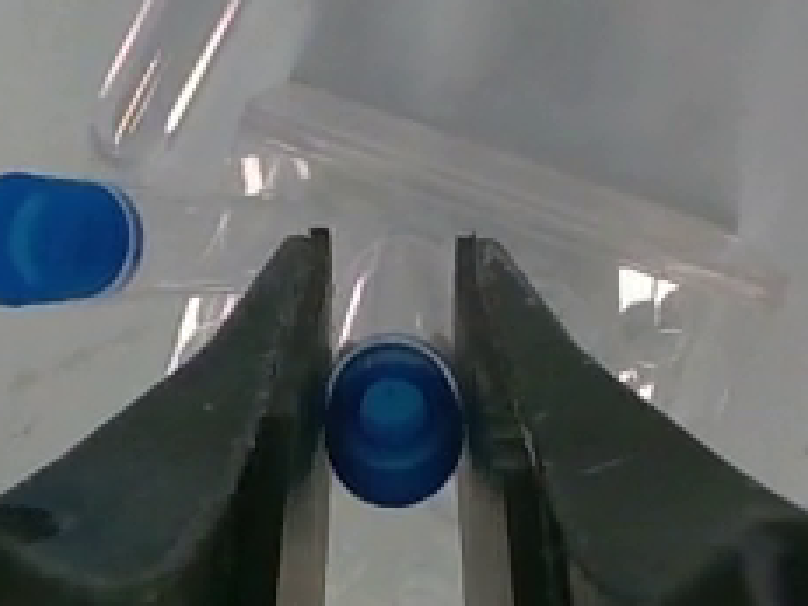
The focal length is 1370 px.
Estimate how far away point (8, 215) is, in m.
0.126
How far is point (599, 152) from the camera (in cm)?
20.9
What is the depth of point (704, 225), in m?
0.209
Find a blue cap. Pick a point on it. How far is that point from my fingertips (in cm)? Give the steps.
Where the fingertips would meet: pixel (393, 265), depth ≈ 14.9 cm
Blue cap: pixel (43, 239), depth ≈ 12.7 cm
Forward = object depth - fingertip depth = 12.7 - 14.9 = -2.2 cm
Right of the fingertips ≈ -3.2 cm
Down from the fingertips ≈ -0.5 cm
Total distance = sqrt(forward^2 + right^2 + down^2) = sqrt((-2.2)^2 + (-3.2)^2 + (-0.5)^2) = 3.9 cm
